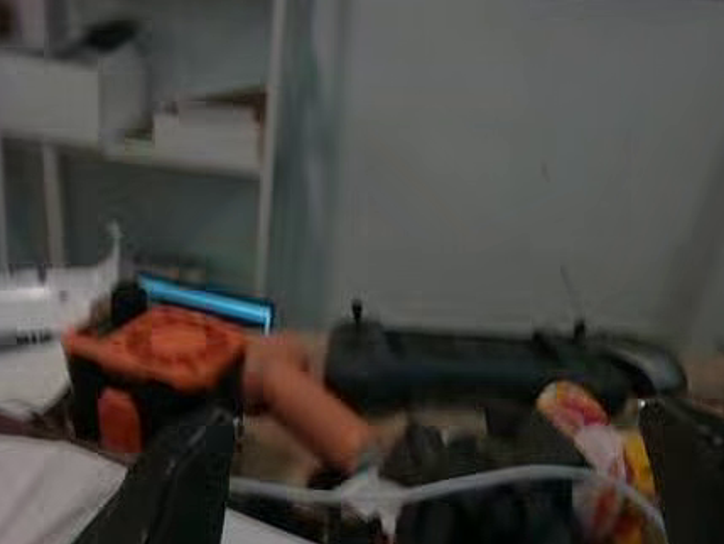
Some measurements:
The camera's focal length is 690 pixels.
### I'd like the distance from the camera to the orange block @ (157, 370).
About 12.6 in.

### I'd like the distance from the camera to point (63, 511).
About 8.6 in.

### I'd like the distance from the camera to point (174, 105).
About 48.9 in.

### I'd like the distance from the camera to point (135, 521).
About 2.9 in.

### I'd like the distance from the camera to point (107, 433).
About 13.2 in.

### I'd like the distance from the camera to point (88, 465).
About 9.3 in.

